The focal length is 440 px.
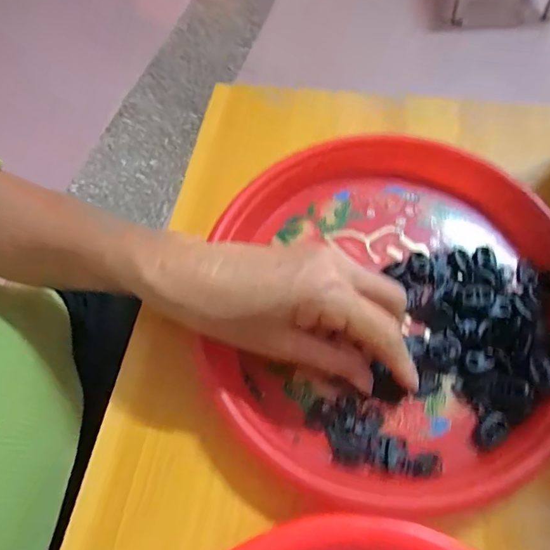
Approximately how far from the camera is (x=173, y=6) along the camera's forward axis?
1562 millimetres

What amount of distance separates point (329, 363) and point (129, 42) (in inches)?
72.72

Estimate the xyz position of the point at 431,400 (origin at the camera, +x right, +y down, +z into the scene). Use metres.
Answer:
(0.093, 0.074, 0.255)

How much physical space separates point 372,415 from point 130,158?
94.7 centimetres

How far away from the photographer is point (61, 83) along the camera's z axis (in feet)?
6.07

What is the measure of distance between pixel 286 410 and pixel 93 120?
1.96 m

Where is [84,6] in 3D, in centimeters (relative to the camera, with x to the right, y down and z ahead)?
(-72.7, -103.8, 171.1)

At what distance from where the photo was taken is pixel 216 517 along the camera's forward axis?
0.904ft

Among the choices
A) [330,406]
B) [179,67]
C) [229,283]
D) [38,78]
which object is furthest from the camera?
[38,78]

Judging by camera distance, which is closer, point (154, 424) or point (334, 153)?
point (154, 424)

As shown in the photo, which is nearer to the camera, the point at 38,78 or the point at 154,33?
the point at 154,33

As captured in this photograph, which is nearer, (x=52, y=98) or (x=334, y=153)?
(x=334, y=153)

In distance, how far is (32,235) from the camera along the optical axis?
292 mm

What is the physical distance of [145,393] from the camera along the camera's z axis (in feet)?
0.91

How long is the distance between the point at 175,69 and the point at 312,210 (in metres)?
1.03

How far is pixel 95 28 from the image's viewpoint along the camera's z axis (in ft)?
5.68

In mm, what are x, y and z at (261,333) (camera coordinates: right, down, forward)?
(-6, 29, 226)

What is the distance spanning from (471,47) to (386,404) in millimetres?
1425

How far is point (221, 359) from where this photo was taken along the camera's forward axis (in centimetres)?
27.4

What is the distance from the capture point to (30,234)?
293 millimetres

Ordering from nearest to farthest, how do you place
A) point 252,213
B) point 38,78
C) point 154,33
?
1. point 252,213
2. point 154,33
3. point 38,78

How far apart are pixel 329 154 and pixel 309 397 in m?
0.17

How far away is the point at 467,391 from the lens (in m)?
0.25
